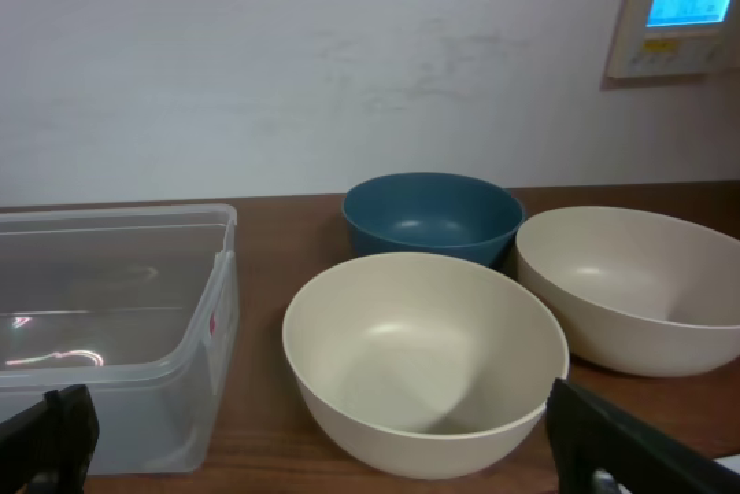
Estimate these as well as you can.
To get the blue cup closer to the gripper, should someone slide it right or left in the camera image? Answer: Left.
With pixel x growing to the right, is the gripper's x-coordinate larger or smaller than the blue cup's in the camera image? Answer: Smaller.
